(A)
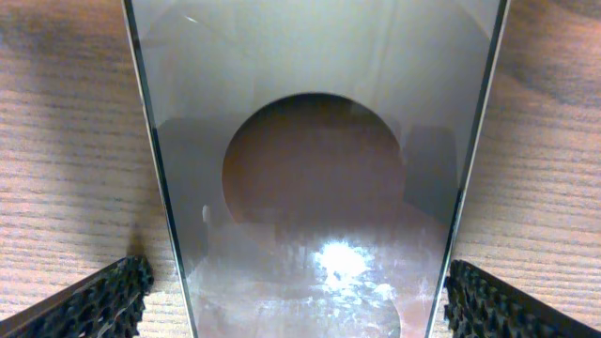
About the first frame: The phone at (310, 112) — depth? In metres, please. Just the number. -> 0.075
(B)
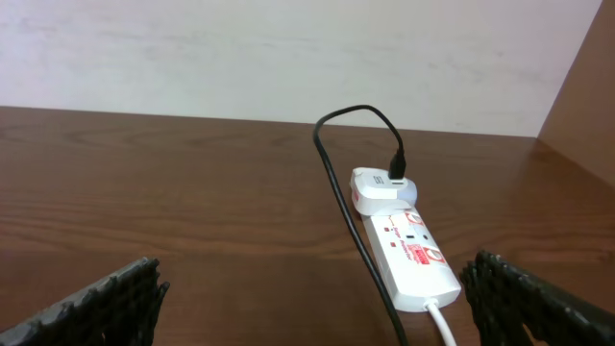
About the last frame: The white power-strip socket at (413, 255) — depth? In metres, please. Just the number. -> 0.299
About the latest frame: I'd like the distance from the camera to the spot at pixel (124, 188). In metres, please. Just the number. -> 0.393
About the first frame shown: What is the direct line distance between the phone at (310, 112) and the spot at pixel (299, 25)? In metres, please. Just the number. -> 0.019
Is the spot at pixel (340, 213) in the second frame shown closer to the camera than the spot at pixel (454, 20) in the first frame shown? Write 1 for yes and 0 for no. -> 0
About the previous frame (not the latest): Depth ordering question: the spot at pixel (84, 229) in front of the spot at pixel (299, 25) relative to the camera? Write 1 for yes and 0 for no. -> 0
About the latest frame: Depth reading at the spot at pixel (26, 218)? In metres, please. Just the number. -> 0.336
